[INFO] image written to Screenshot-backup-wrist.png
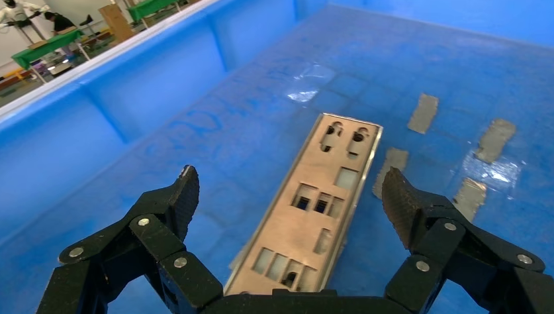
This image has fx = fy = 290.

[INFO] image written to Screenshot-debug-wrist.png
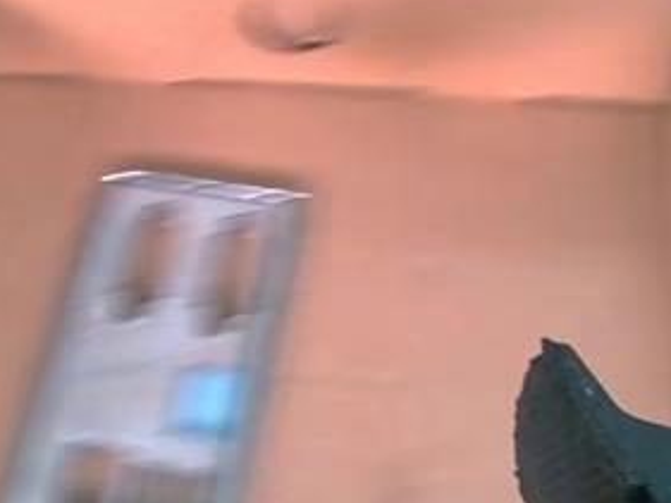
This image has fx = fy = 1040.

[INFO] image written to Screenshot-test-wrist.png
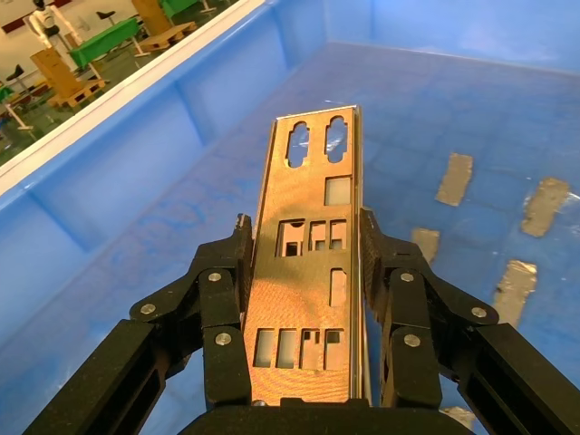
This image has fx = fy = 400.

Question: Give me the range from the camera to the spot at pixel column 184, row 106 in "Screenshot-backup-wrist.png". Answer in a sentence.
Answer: Measured from the camera, the spot at pixel column 184, row 106 in "Screenshot-backup-wrist.png" is 25.0 cm away.

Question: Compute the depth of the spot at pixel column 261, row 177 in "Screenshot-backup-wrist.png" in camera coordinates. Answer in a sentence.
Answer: As far as I can tell, the spot at pixel column 261, row 177 in "Screenshot-backup-wrist.png" is 19.3 cm from the camera.

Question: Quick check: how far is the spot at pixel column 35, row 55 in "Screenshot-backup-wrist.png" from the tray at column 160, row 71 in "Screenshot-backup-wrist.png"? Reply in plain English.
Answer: Straight-line distance, the spot at pixel column 35, row 55 in "Screenshot-backup-wrist.png" to the tray at column 160, row 71 in "Screenshot-backup-wrist.png": 290.3 cm.

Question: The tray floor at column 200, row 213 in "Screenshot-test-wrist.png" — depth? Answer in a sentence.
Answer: As far as I can tell, the tray floor at column 200, row 213 in "Screenshot-test-wrist.png" is 25.2 cm from the camera.

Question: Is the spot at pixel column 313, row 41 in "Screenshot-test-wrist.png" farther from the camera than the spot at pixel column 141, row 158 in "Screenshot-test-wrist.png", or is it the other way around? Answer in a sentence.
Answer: Of the spot at pixel column 313, row 41 in "Screenshot-test-wrist.png" and the spot at pixel column 141, row 158 in "Screenshot-test-wrist.png", the one sitting further away is the spot at pixel column 313, row 41 in "Screenshot-test-wrist.png".

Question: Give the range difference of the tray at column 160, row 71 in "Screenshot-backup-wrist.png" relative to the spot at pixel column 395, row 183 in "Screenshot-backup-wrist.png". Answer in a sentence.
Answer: The additional distance from the camera to the tray at column 160, row 71 in "Screenshot-backup-wrist.png", beyond the spot at pixel column 395, row 183 in "Screenshot-backup-wrist.png", is 7.8 cm.

